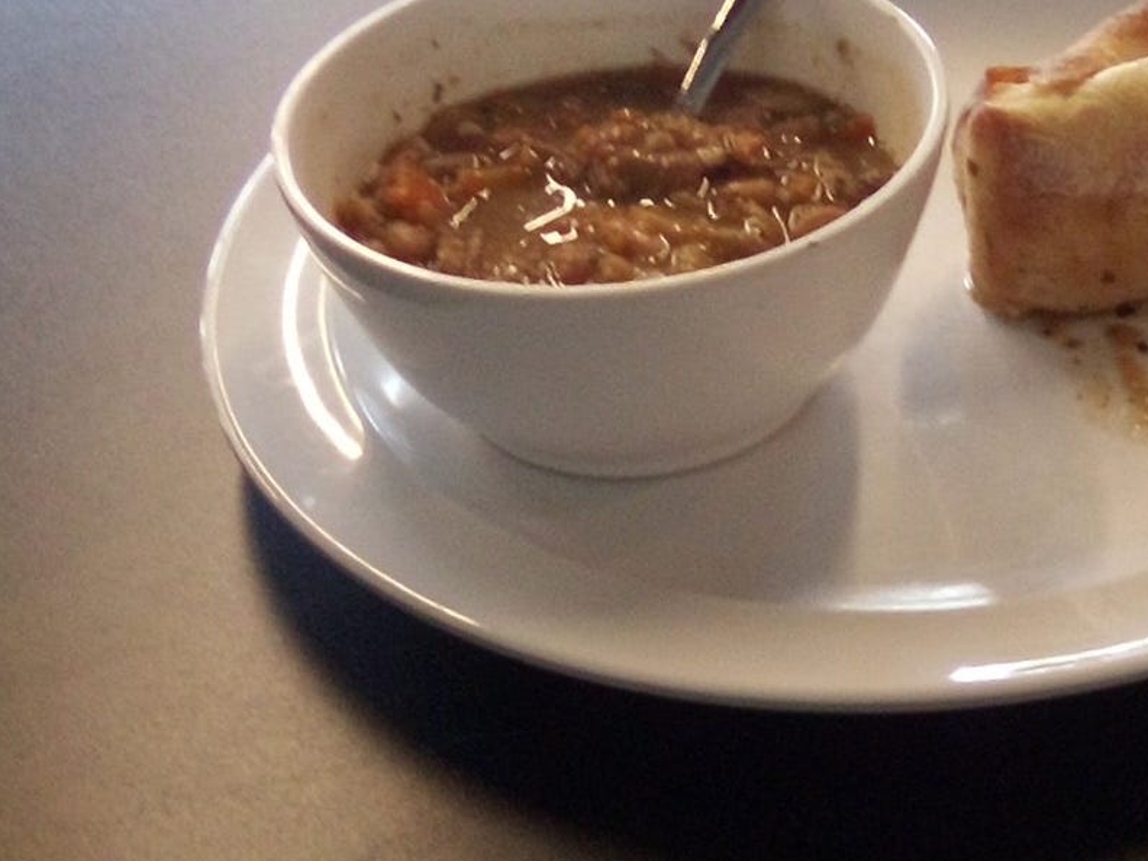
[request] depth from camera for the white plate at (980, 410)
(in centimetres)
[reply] 49.4cm
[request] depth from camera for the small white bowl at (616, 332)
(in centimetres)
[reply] 43.8cm
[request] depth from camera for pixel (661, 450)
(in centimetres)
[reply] 46.4cm
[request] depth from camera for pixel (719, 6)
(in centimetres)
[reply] 54.1cm
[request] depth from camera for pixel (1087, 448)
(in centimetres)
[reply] 48.4cm
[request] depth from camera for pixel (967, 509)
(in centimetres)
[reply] 46.9cm
